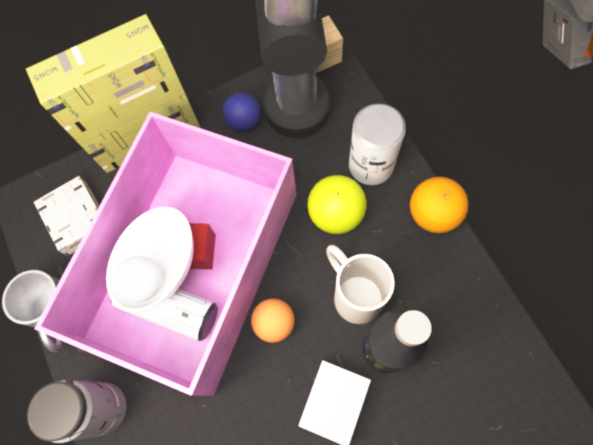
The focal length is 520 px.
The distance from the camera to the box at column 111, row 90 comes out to 63.8 cm.
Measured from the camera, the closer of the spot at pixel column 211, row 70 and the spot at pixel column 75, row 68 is the spot at pixel column 75, row 68.
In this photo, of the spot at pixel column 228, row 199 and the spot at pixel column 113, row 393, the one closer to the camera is the spot at pixel column 113, row 393.
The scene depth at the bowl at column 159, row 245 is 67.5 cm.
